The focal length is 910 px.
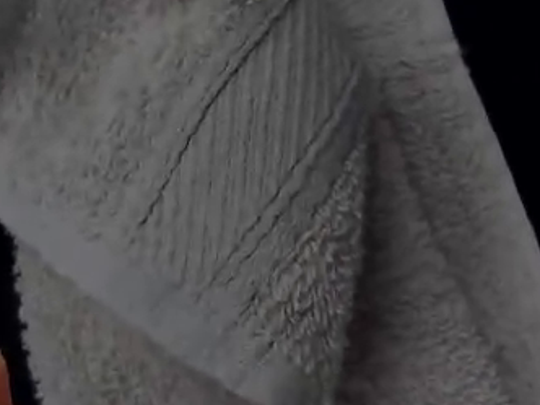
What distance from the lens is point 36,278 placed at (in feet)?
0.562

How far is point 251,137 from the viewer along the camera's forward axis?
13.8 centimetres

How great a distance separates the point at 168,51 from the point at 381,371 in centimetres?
6.6

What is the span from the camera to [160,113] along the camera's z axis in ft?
0.463

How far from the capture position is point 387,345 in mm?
155

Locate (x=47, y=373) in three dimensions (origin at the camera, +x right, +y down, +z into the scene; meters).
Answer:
(-0.043, 0.033, 0.166)

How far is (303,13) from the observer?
14.6 centimetres

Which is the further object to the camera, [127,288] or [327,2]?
[327,2]

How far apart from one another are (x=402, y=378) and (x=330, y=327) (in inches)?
1.07

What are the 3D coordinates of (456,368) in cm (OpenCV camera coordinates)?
(3.3, 2.9, 15.4)

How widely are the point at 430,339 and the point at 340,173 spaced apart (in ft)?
0.119

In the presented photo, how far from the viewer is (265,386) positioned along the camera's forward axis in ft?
0.414

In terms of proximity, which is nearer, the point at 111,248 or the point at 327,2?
the point at 111,248

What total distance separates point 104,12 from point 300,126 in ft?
0.135

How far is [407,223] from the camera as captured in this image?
0.162 m

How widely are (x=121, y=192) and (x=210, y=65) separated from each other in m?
0.024

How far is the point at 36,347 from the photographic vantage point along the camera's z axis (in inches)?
6.67

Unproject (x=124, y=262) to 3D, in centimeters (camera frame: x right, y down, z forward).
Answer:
(-2.2, 0.9, 13.8)

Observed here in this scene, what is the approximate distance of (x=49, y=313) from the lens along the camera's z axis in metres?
0.168

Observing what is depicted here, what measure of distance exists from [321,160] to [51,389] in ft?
0.230

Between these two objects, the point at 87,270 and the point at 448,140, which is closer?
the point at 87,270
